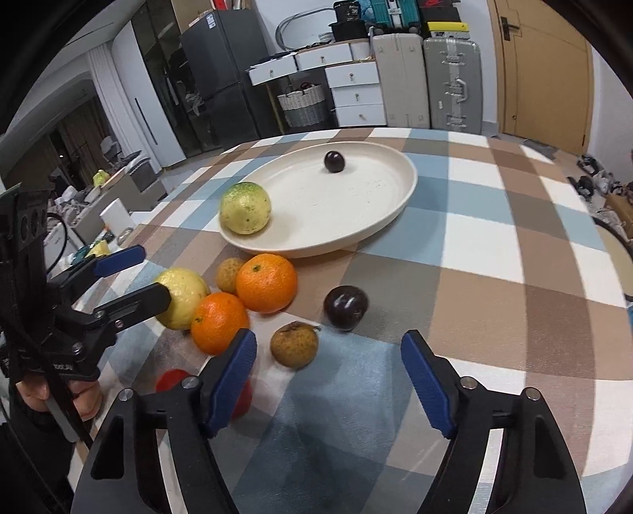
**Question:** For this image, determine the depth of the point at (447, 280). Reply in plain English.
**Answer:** It's about 15.8 cm away.

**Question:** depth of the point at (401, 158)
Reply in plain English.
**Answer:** Looks like 23.4 cm.

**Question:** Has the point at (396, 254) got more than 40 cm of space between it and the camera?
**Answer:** No

